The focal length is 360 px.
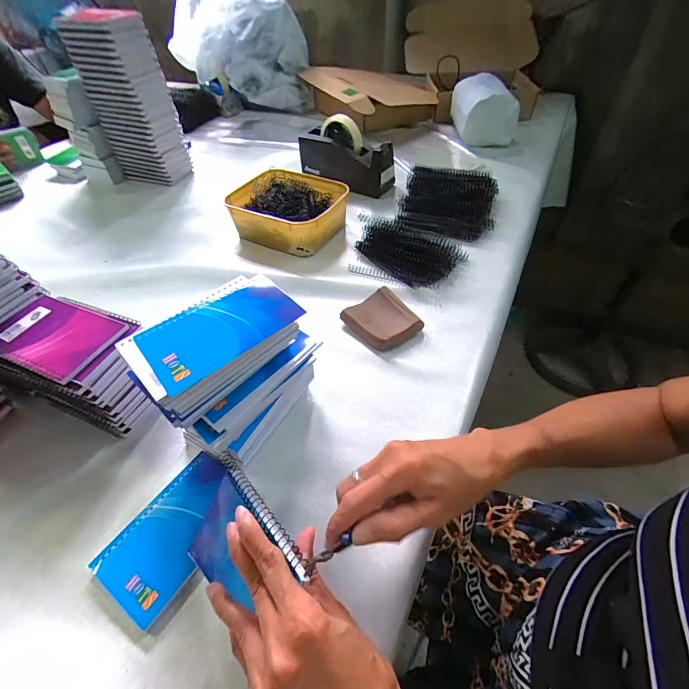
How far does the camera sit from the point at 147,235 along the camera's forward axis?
2.241ft

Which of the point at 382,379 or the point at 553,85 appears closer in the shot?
the point at 382,379

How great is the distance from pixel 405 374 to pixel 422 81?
3.757 ft

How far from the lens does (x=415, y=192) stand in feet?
2.308

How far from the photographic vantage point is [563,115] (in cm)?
112.6

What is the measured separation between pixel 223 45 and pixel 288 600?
123.1cm

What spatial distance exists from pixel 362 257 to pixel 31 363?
0.460 m

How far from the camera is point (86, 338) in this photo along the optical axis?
1.220 feet

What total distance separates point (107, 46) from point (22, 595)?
83.5cm

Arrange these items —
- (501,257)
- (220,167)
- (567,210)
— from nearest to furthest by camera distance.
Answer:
(501,257) → (220,167) → (567,210)

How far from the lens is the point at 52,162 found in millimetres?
883

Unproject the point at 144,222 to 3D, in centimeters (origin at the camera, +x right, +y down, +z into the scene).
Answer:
(-40.1, -24.5, 72.1)

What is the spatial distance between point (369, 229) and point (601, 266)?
1.242 metres

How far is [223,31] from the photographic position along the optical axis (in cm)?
89.9

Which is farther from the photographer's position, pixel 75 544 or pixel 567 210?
pixel 567 210

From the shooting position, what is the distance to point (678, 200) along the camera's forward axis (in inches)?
41.74

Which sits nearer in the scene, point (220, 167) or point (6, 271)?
point (6, 271)

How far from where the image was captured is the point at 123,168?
0.842 meters

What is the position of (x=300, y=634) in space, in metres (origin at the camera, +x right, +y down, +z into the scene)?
(-0.024, 0.158, 0.196)

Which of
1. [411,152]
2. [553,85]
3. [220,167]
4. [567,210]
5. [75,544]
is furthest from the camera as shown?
[567,210]

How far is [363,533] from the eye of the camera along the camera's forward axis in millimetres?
237

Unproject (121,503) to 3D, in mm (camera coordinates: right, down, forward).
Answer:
(-230, 164, 372)

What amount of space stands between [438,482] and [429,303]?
339 millimetres
